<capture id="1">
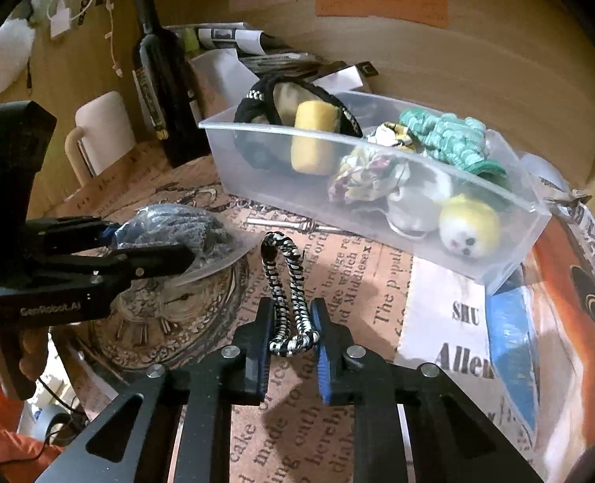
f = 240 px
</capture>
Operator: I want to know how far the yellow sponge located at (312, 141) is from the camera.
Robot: 142 millimeters
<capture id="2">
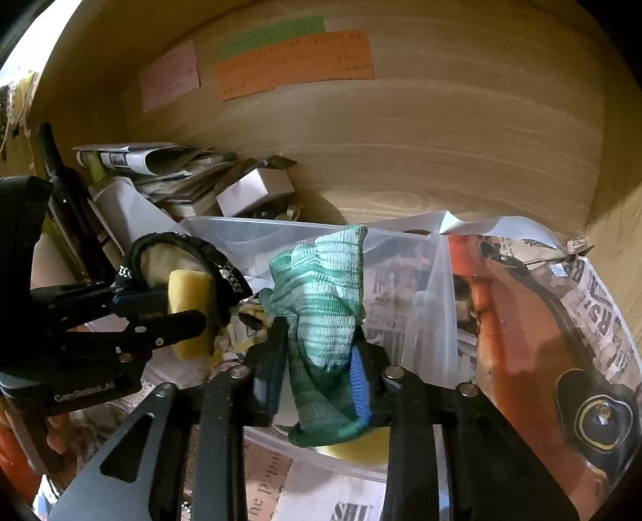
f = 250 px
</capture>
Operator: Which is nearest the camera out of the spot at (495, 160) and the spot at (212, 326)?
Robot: The spot at (212, 326)
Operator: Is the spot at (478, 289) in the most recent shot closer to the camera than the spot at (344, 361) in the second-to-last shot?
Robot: Nope
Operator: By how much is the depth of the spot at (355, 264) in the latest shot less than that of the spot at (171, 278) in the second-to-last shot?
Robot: 43 millimeters
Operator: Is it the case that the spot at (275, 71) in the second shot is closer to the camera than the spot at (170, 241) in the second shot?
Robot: Nope
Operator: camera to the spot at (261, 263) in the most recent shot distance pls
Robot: 274 millimeters
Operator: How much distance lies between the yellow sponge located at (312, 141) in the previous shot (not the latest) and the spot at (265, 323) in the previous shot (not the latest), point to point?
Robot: 108 millimeters
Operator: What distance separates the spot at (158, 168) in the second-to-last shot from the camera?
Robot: 328 millimeters
